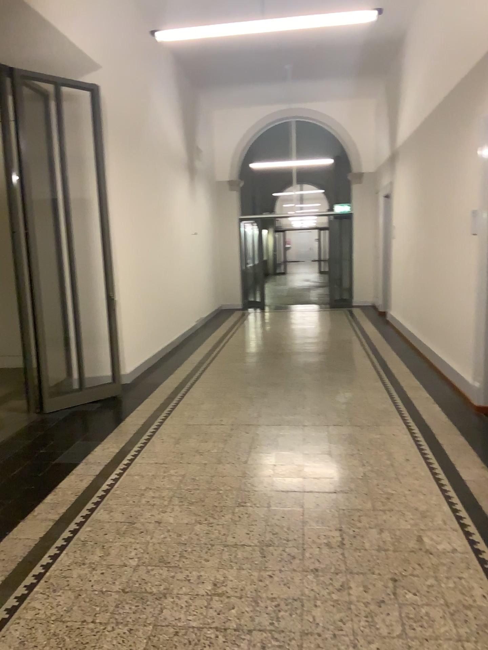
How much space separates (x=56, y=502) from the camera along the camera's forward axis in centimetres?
324

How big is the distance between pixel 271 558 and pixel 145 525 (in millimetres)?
763

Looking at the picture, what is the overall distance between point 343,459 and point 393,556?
1158 millimetres

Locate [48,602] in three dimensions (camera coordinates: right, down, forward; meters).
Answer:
(-0.85, 1.24, 2.36)

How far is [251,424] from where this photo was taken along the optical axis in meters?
4.52

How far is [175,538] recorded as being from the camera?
2814mm

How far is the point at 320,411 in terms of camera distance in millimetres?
4777

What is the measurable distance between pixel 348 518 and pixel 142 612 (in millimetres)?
1219

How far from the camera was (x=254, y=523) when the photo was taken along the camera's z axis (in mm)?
2934

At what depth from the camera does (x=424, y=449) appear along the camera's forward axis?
3840 mm

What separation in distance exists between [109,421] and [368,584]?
9.54 feet

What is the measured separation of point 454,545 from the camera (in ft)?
8.73

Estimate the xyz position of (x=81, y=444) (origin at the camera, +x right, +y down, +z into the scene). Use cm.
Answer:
(-125, 98, 419)

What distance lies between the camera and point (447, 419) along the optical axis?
442 cm

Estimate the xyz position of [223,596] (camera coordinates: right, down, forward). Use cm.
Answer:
(-8, 121, 234)

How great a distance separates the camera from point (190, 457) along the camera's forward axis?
12.7 feet
